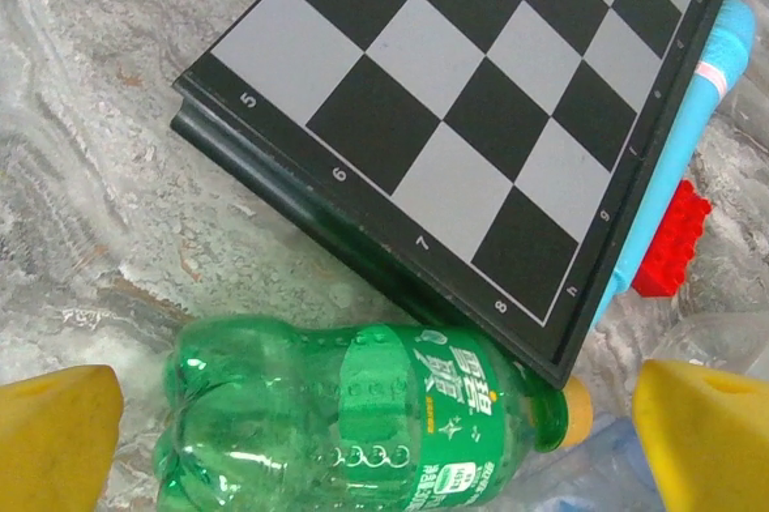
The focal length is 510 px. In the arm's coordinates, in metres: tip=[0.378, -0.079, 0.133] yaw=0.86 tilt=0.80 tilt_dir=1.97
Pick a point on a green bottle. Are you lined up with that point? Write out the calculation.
Green bottle: pixel (374, 417)
Spot straight below the gripper: (291, 371)
Offset right in the image ≈ 0.025 m
Offset up in the image ≈ -0.013 m
Image right, in the arm's axes = (cos(yaw), sin(yaw)) = (cos(0.86), sin(0.86)) = (0.652, 0.758)
Image up, in the arm's axes = (-sin(yaw), cos(yaw)) = (-0.758, 0.652)
Move = offset right * image right + offset up * image up = 0.025 * (0.652, 0.758) + (-0.013) * (-0.758, 0.652) = (0.026, 0.010) m
Goal = tip + move = (0.378, -0.079) + (0.026, 0.010) = (0.404, -0.069) m
Length of the move = sqrt(0.026^2 + 0.010^2) = 0.028 m
Lined up (within 0.02 m)? 0.028 >= 0.02, so no
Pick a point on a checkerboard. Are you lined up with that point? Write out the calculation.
Checkerboard: pixel (452, 81)
Spot straight below the gripper: (291, 371)
Offset right in the image ≈ 0.065 m
Offset up in the image ≈ 0.108 m
Image right, in the arm's axes = (cos(yaw), sin(yaw)) = (cos(0.86), sin(0.86)) = (0.652, 0.758)
Image up, in the arm's axes = (-sin(yaw), cos(yaw)) = (-0.758, 0.652)
Move = offset right * image right + offset up * image up = 0.065 * (0.652, 0.758) + 0.108 * (-0.758, 0.652) = (-0.039, 0.120) m
Goal = tip + move = (0.378, -0.079) + (-0.039, 0.120) = (0.339, 0.041) m
Length of the move = sqrt((-0.039)^2 + 0.120^2) = 0.126 m
Lined up (within 0.02 m)? 0.126 >= 0.02, so no
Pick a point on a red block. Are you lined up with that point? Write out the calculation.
Red block: pixel (661, 276)
Spot straight below the gripper: (291, 371)
Offset right in the image ≈ 0.204 m
Offset up in the image ≈ 0.039 m
Image right, in the arm's axes = (cos(yaw), sin(yaw)) = (cos(0.86), sin(0.86)) = (0.652, 0.758)
Image up, in the arm's axes = (-sin(yaw), cos(yaw)) = (-0.758, 0.652)
Move = offset right * image right + offset up * image up = 0.204 * (0.652, 0.758) + 0.039 * (-0.758, 0.652) = (0.103, 0.180) m
Goal = tip + move = (0.378, -0.079) + (0.103, 0.180) = (0.481, 0.101) m
Length of the move = sqrt(0.103^2 + 0.180^2) = 0.207 m
Lined up (within 0.02 m)? 0.207 >= 0.02, so no
